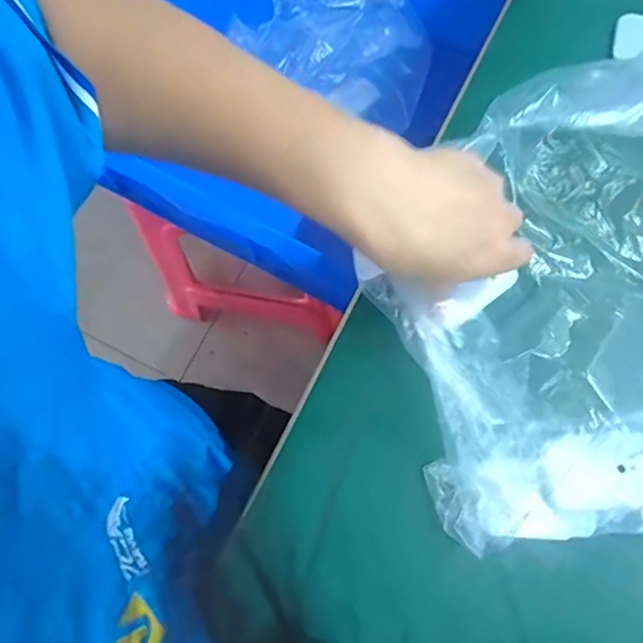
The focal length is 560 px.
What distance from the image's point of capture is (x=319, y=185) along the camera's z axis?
24.1cm

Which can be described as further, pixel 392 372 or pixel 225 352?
pixel 225 352

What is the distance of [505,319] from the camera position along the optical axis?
348 mm

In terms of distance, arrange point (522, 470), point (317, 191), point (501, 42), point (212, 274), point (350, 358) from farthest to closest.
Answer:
point (212, 274)
point (501, 42)
point (350, 358)
point (522, 470)
point (317, 191)

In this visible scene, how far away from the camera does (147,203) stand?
25.20 inches

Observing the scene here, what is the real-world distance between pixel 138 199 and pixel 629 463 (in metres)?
0.55

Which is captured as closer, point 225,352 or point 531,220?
point 531,220

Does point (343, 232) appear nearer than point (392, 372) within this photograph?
Yes

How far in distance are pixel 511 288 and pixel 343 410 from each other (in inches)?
5.33

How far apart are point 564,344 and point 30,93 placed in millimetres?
292

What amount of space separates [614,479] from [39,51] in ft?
1.19

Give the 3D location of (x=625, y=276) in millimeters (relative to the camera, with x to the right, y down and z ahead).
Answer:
(200, -30, 362)

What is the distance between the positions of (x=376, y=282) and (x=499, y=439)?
0.12m

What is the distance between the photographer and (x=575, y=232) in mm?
374

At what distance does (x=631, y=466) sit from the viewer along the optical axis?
13.03 inches

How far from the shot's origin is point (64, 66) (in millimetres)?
220

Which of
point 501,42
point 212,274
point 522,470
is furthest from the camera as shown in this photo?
point 212,274

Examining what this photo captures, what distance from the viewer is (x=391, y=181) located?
9.53 inches

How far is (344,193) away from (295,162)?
0.98 inches

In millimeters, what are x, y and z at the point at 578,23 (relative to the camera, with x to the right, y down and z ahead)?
(203, -236, 433)

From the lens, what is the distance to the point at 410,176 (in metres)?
0.25

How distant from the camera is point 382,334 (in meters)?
0.35

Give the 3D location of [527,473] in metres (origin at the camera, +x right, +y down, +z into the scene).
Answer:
(0.118, 0.087, 0.318)
